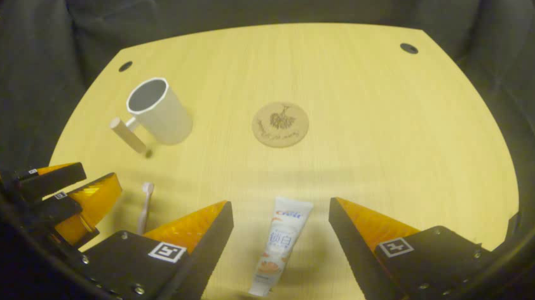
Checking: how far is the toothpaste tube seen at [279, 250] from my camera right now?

Close to 197 millimetres.

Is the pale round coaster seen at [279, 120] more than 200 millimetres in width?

nope

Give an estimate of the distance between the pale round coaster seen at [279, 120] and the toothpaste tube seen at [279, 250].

Best guess: 225 millimetres.

